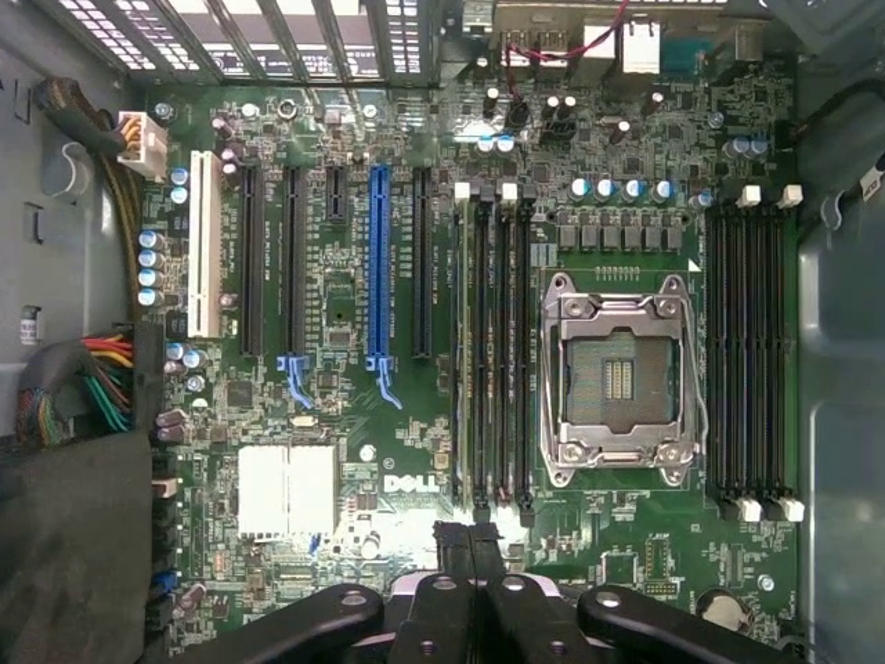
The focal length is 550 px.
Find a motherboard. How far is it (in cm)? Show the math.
Position in the image: (457, 303)
Edge pixels: (166, 359), (792, 351)
Size in the image = sqrt((792 - 166)^2 + (359 - 351)^2) = 626 px
Physical size ≈ 31.0 cm
Distance = focal length * physical size / size in the image = 550 * 31.0 / 626 = 27.2 cm
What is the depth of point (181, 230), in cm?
26.6
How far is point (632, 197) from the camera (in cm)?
26.7
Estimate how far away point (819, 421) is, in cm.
26.2
